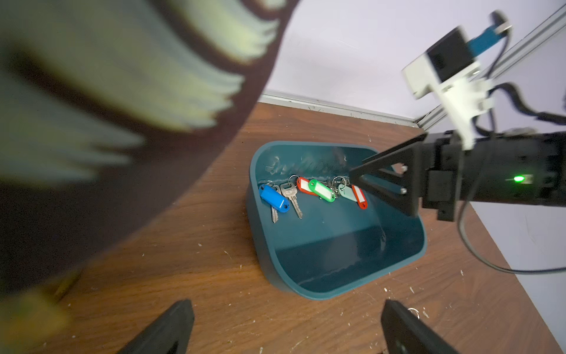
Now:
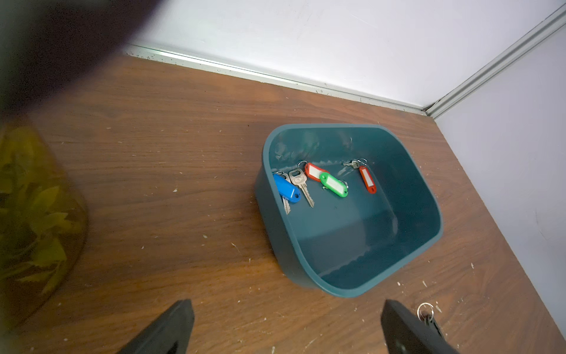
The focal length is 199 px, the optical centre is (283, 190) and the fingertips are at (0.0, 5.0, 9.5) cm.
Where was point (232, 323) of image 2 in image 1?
[223, 325]
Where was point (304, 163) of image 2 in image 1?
[295, 177]
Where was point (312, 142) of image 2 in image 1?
[303, 157]
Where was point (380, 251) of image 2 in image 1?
[367, 261]
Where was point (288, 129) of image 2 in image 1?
[277, 145]
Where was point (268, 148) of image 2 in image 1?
[257, 164]
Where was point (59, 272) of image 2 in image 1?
[69, 277]
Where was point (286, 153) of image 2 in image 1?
[277, 167]
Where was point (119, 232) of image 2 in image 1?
[122, 241]
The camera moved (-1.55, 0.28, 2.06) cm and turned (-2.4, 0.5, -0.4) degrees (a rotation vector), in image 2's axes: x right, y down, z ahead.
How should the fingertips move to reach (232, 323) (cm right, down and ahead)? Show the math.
In image 1: (223, 325)
Lens distortion: small
Without the rotation = (223, 325) rotated by (2.4, -0.5, 0.4) degrees = (222, 313)
Shift in x = 222 - 232 = -10 px
Pixels from centre = 222 - 283 = -61 px
Depth = (focal length · move right - pixels from centre · move ahead) / shift = (199 · (-1.55) - (-61) · 2.06) / (-10) = (-308.45 - (-125.66)) / (-10) = -182.79 / (-10) = 18.3 cm
Right of the camera ≈ -4.7 cm
Down from the camera ≈ 11.4 cm
From the fingertips = (right, down, depth) - fingertips = (-4.7, 11.4, 18.3) - (0.0, 5.0, 9.5) = (-4.7, 6.4, 8.8) cm
Between the fingers? no
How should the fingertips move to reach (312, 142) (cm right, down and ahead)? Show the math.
In image 1: (303, 157)
Lens distortion: small, but non-square pixels can throw off triangulation
Estimated depth ≈ 25.6 cm
Right of the camera ≈ 3.8 cm
Down from the camera ≈ -5.8 cm
From the fingertips = (right, down, depth) - fingertips = (3.8, -5.8, 25.6) - (0.0, 5.0, 9.5) = (3.8, -10.8, 16.1) cm
Between the fingers? no
